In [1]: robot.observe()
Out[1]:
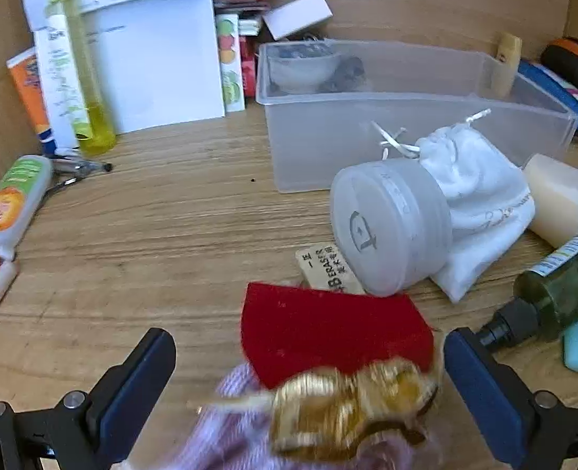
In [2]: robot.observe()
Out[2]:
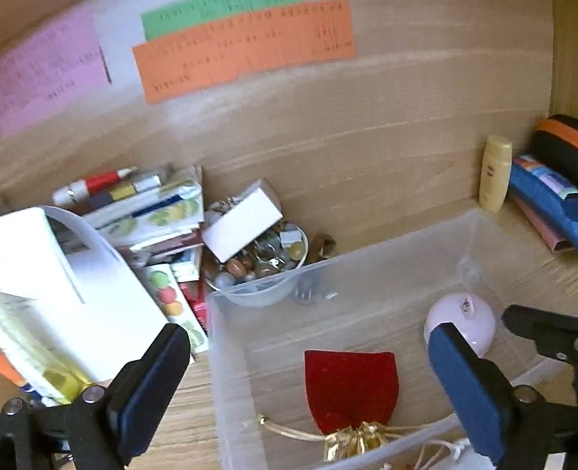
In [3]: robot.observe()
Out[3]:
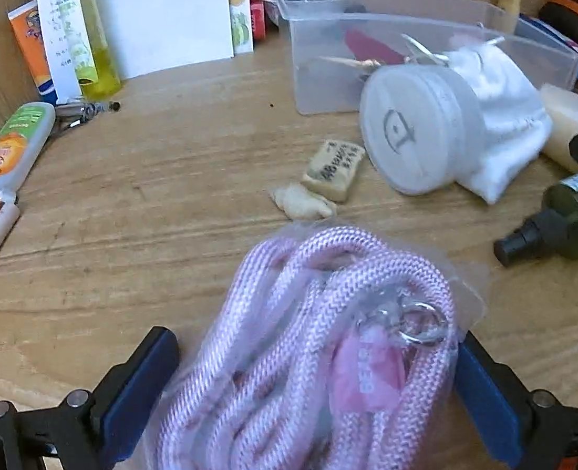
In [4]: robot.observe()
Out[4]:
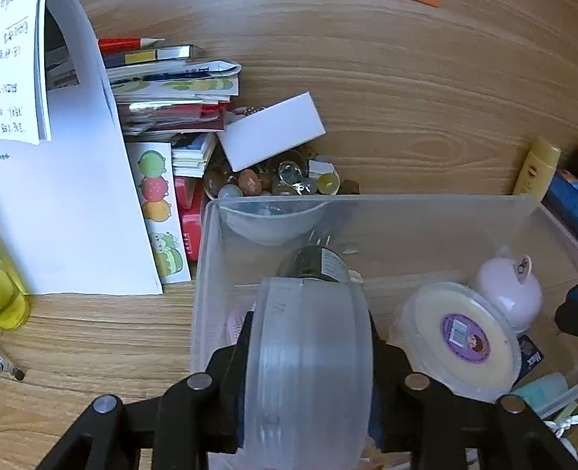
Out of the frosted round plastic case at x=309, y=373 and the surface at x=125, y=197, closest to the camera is the frosted round plastic case at x=309, y=373.
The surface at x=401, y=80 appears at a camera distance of 26.7 cm.
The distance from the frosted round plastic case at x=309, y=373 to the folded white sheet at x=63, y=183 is 18.1 cm.
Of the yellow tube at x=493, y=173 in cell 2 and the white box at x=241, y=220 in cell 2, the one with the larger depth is the yellow tube.
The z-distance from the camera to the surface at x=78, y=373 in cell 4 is 16.6 cm.
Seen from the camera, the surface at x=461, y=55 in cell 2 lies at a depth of 29.2 cm.
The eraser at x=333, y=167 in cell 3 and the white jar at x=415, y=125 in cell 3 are 4.8 cm apart.
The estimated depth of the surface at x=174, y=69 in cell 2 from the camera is 25.9 cm.
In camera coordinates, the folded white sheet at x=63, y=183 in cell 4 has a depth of 16.2 cm.
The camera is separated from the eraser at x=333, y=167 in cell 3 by 16.2 cm.
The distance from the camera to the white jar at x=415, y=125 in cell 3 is 13.1 cm.
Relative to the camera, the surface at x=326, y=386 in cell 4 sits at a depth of 7.2 cm.
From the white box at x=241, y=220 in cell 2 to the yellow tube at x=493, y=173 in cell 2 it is 31.3 cm.
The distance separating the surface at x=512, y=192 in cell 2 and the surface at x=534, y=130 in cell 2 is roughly 12.2 cm.
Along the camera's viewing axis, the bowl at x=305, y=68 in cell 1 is 30.8 cm out.
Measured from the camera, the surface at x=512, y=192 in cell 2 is 35.3 cm away.
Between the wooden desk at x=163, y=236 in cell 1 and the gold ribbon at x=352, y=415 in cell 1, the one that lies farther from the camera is the wooden desk.
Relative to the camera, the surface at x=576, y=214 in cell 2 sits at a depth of 13.7 cm.
